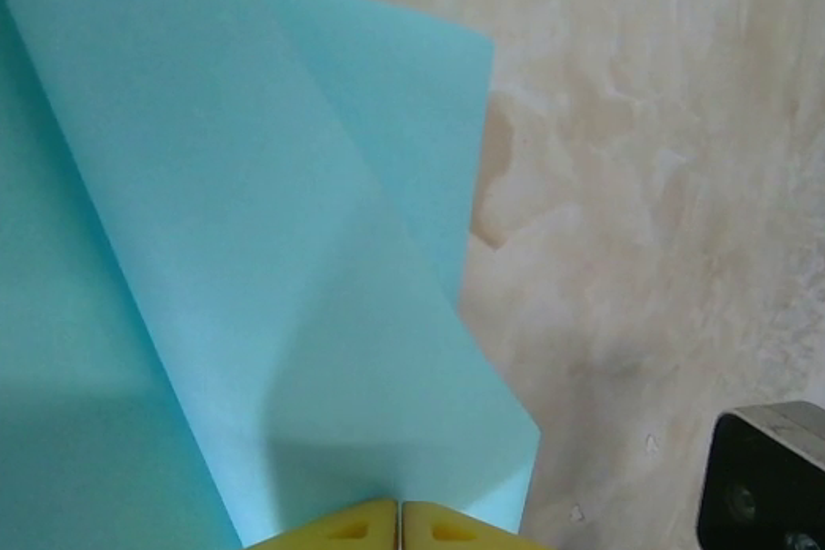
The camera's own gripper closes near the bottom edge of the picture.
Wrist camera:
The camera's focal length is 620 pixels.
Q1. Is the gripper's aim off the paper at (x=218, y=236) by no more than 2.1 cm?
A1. no

